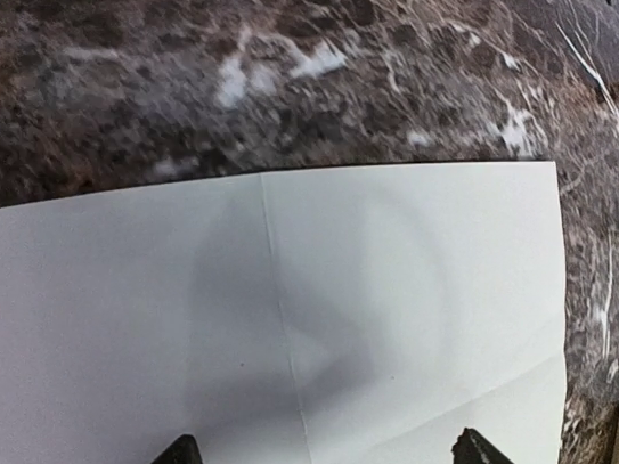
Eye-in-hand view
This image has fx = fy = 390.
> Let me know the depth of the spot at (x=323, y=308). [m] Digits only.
0.111
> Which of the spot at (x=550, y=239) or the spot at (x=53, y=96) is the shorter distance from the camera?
spot at (x=53, y=96)
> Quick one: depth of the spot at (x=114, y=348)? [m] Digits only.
0.089
